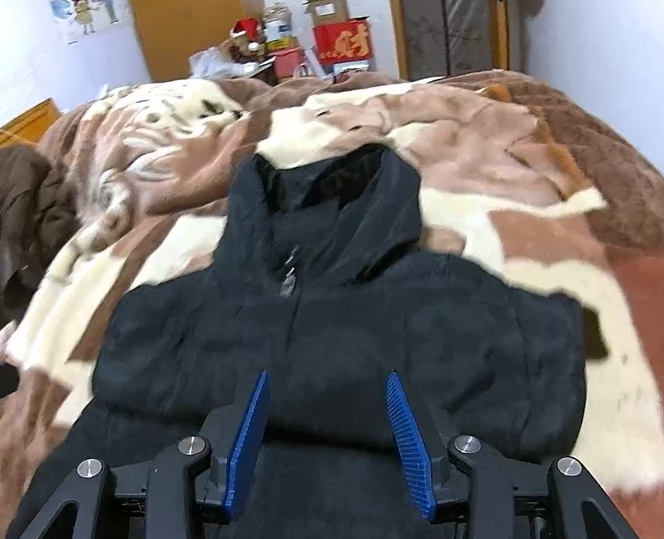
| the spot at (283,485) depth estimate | 24 cm |
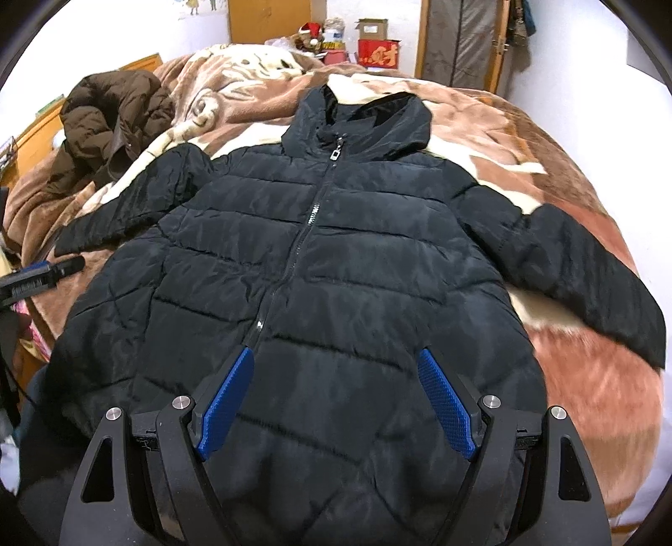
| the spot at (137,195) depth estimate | 33 cm |
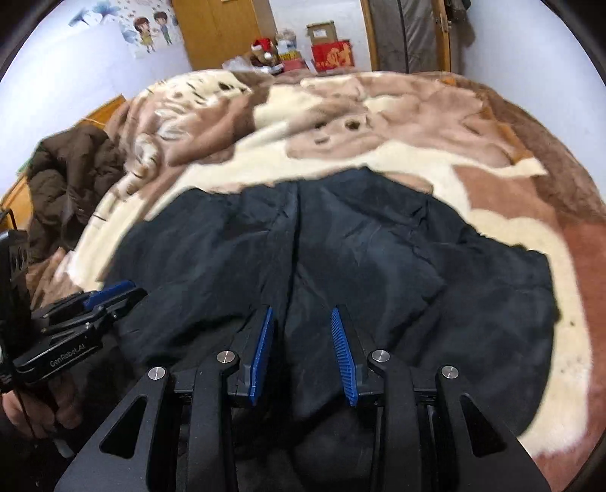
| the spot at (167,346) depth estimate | 13 cm |
